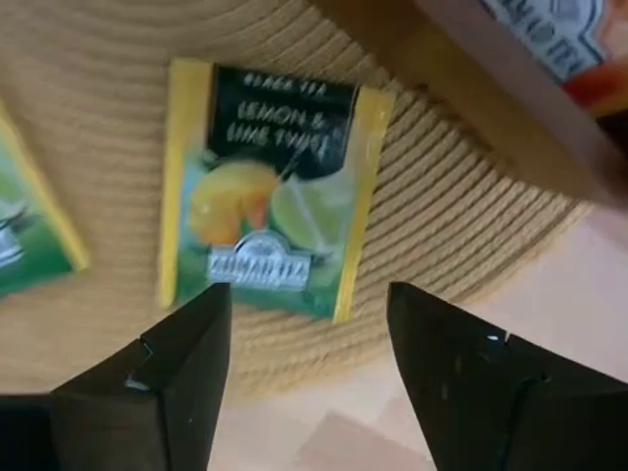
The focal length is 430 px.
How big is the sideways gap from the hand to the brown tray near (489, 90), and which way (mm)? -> Around 39 mm right.
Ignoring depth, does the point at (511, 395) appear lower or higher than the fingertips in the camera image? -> The point at (511, 395) is lower in the camera image.
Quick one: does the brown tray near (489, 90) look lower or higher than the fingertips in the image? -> The brown tray near (489, 90) is higher in the image.
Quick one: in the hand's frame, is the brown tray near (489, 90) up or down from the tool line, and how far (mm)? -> The gripper's vertical error to the brown tray near (489, 90), expressed in its own frame, is 52 mm up.
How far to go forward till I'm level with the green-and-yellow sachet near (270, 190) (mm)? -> About 33 mm, forward only.
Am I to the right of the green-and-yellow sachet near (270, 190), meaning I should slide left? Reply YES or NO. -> YES
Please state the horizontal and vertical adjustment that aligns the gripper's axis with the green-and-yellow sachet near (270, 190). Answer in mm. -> The gripper should go 13 mm left and 21 mm up.
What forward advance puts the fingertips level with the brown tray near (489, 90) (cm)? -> Roughly 0.9 cm ahead of the tips.
